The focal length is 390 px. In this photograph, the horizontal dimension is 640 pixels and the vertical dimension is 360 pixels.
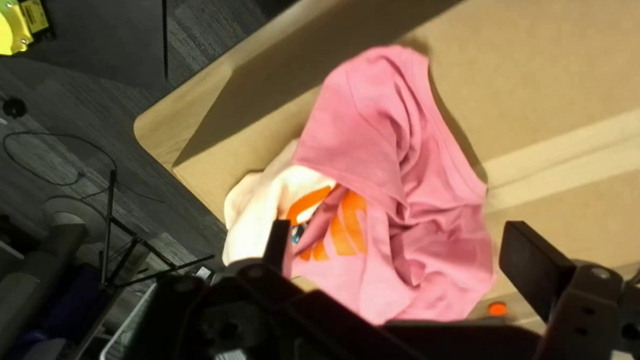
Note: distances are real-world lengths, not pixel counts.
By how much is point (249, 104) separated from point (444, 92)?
0.209 m

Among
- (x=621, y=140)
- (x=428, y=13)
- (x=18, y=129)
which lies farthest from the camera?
(x=18, y=129)

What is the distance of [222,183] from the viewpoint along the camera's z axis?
1.392 ft

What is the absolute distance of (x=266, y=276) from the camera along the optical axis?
114 millimetres

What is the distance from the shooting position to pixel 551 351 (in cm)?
7.5

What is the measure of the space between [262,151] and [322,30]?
0.197 m

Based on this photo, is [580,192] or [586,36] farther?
[580,192]

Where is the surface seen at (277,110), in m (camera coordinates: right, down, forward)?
(-0.039, -0.064, 0.362)

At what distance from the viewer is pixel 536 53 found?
0.306 m

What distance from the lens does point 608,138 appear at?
34.5 centimetres

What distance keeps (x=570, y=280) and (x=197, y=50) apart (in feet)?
4.879

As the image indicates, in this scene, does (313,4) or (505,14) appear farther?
(313,4)

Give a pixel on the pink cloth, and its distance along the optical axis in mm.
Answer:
(397, 184), 315 mm

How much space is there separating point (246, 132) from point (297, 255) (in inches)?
5.15

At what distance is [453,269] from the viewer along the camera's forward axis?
1.148ft

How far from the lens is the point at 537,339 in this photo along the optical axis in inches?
3.53

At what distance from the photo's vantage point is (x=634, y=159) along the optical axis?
13.95 inches

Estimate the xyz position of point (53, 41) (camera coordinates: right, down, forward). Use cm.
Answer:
(-39.2, -20.3, 58.0)
